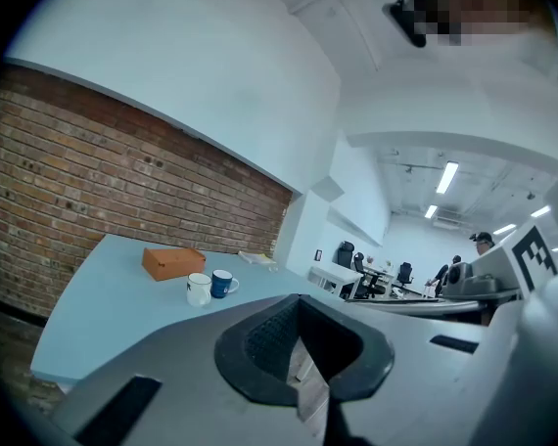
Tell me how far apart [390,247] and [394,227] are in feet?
2.69

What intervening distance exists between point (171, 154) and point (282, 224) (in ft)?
3.38

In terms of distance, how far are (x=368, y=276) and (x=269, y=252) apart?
2297mm

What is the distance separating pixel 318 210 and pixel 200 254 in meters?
1.11

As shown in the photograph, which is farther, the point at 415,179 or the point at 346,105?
the point at 415,179

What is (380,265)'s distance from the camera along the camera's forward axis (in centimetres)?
299.4

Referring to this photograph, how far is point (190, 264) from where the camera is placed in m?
0.58

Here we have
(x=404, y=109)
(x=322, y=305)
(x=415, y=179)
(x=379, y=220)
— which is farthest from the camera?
(x=379, y=220)

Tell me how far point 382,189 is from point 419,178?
0.97 meters

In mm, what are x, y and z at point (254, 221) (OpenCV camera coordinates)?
(-203, -12, 1196)

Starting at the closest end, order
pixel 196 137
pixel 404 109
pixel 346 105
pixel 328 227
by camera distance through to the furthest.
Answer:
pixel 196 137
pixel 404 109
pixel 346 105
pixel 328 227

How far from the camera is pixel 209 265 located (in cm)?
76.0

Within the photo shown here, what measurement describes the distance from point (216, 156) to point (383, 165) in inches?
137.56

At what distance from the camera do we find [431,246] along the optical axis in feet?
11.93

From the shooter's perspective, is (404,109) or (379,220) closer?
(404,109)

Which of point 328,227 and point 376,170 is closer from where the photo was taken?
point 328,227

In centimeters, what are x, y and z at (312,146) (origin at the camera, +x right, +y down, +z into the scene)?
(30.3, -72.0, 126.5)

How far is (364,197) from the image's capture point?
235.1cm

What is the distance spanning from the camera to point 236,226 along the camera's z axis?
1.10 meters

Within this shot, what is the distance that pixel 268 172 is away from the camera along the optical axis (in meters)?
1.03

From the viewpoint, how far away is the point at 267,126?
93.1cm

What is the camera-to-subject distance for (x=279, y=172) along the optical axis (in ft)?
3.56

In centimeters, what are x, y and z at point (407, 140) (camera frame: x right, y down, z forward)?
(108.7, -72.9, 90.3)
